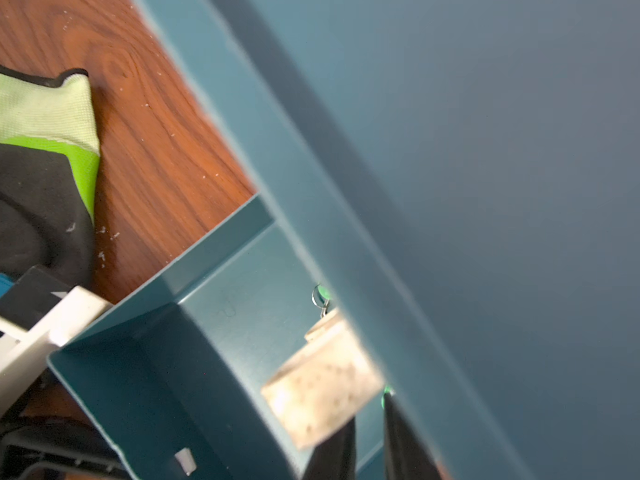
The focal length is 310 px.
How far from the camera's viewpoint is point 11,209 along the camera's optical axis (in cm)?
25.2

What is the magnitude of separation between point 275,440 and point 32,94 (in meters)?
0.323

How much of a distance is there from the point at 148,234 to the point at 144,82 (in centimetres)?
12.9

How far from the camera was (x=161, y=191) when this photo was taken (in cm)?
27.4

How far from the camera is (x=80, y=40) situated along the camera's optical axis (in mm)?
300

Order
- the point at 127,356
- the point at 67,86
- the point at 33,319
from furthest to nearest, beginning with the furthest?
the point at 67,86
the point at 127,356
the point at 33,319

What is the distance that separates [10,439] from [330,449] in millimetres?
181

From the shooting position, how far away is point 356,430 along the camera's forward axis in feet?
0.770

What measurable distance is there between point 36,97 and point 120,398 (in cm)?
23.6

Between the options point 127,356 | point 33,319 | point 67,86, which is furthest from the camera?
point 67,86

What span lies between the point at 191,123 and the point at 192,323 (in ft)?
0.519

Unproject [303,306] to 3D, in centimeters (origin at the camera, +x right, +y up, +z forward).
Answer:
(-1.1, -5.0, 25.5)

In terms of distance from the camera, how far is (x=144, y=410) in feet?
0.712

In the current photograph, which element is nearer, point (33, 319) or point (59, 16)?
point (33, 319)

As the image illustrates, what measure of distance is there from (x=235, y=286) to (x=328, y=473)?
204 millimetres

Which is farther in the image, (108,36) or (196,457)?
(108,36)

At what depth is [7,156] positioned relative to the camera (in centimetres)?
26.6

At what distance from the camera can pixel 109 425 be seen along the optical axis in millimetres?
193

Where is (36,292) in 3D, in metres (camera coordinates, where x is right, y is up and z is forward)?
(-0.168, -0.029, 0.206)

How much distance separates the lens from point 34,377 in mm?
220

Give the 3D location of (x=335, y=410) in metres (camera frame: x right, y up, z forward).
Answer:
(0.004, -0.032, 0.063)

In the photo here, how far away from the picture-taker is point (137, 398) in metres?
0.220

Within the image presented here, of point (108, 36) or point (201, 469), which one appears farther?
point (108, 36)
